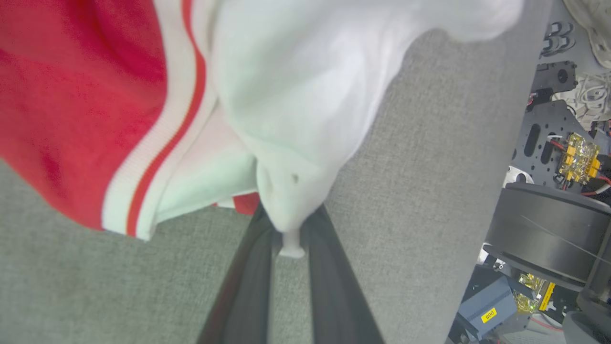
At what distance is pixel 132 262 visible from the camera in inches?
3.83

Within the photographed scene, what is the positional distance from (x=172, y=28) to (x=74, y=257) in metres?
0.101

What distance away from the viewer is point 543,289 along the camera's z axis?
455 millimetres

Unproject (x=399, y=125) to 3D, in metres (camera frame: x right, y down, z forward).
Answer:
(0.048, -0.019, 0.118)

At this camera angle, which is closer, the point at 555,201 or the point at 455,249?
the point at 455,249

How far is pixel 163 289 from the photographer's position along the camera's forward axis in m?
0.101

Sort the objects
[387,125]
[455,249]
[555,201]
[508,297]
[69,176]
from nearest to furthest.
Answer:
[69,176] → [387,125] → [455,249] → [555,201] → [508,297]

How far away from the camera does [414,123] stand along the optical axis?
0.120 meters

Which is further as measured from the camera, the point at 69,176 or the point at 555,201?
the point at 555,201

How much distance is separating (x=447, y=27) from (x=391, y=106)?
54mm

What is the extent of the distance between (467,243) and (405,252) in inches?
1.89

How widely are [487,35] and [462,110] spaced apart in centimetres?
4.6

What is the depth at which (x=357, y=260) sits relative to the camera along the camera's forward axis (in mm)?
120

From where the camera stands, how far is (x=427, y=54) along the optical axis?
118 mm

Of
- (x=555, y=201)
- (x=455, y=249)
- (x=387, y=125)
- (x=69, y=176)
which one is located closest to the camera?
(x=69, y=176)

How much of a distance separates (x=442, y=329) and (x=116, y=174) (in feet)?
0.660

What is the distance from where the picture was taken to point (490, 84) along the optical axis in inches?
5.23

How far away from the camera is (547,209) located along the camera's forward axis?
0.892 feet

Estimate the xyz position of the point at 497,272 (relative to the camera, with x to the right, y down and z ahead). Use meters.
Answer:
(0.357, 0.202, 0.416)

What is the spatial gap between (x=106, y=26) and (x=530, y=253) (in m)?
0.439

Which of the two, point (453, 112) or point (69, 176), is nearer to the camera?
point (69, 176)

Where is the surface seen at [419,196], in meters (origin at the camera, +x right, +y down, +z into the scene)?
(0.062, 0.018, 0.126)

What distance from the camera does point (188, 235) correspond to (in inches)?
3.96
